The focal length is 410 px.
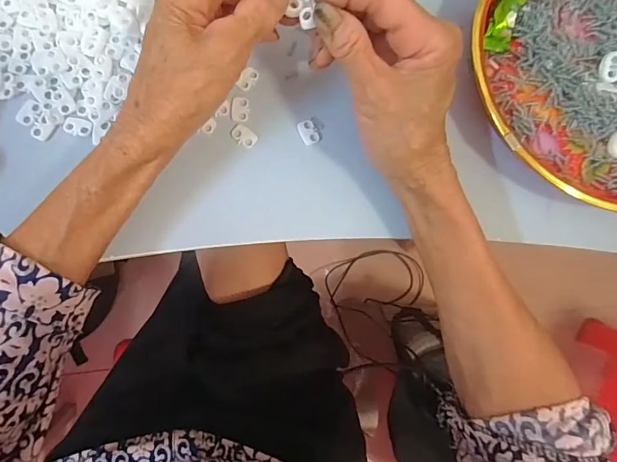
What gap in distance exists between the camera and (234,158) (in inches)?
11.28

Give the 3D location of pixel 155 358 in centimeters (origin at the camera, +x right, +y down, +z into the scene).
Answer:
(-16.6, 13.5, 43.5)

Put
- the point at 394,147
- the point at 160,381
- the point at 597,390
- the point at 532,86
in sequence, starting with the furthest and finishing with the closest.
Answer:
1. the point at 597,390
2. the point at 160,381
3. the point at 532,86
4. the point at 394,147

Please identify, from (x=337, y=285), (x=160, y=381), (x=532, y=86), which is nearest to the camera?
(x=532, y=86)

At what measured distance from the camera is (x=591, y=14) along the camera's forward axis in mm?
345

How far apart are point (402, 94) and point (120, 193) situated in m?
0.166

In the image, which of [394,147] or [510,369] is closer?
[394,147]

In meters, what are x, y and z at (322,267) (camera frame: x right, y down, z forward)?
(0.027, 0.084, 1.035)

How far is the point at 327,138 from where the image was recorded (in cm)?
30.1

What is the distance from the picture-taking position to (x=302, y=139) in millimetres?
298

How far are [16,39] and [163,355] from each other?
0.320 meters

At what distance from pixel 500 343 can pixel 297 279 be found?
0.224 m

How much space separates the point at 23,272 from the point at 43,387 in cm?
8.0

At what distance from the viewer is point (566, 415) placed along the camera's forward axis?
280mm

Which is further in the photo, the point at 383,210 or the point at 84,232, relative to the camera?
the point at 383,210

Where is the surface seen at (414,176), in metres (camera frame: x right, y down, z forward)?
(0.061, -0.034, 0.254)

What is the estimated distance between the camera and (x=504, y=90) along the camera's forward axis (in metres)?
0.329

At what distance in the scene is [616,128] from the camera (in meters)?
0.337

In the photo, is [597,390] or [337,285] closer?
[337,285]

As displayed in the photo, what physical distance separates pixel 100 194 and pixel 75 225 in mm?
22

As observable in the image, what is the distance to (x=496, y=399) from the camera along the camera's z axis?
0.289 meters

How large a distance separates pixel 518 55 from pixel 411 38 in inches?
5.78

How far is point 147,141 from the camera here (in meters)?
0.211
